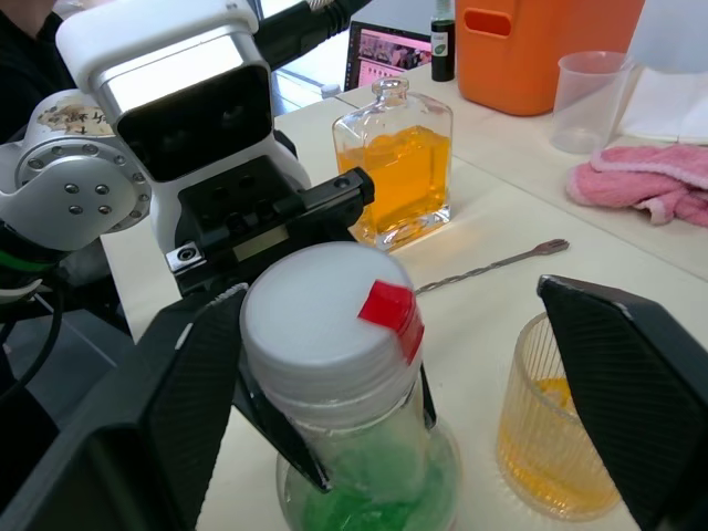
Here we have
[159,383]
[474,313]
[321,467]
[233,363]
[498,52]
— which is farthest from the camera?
[498,52]

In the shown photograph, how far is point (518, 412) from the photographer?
0.203 metres

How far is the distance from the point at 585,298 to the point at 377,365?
41 millimetres

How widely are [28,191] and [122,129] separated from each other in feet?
0.384

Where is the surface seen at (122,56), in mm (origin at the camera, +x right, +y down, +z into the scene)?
(-52, -46, 96)

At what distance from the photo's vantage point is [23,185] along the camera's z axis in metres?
0.183

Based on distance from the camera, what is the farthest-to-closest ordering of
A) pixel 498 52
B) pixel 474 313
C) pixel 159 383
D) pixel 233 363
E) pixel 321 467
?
1. pixel 498 52
2. pixel 474 313
3. pixel 321 467
4. pixel 233 363
5. pixel 159 383

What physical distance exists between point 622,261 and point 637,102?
0.313m

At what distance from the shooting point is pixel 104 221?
20.5 centimetres

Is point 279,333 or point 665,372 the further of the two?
point 279,333

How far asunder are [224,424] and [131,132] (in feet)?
0.227

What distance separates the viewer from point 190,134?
0.113m

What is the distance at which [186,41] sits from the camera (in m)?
0.101

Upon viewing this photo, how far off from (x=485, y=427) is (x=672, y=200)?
0.898 ft

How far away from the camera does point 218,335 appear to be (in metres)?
0.079

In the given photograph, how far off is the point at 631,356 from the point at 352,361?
4.6 cm

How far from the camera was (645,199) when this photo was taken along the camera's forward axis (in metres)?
0.389

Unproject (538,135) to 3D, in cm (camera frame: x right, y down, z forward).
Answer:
(22.8, -15.8, 53.4)

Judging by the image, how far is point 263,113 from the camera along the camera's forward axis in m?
0.125

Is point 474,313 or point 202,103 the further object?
point 474,313

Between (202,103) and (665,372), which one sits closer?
(665,372)

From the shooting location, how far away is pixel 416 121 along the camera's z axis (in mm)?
353

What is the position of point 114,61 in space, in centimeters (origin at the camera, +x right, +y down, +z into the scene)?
(-5.3, -4.5, 9.6)
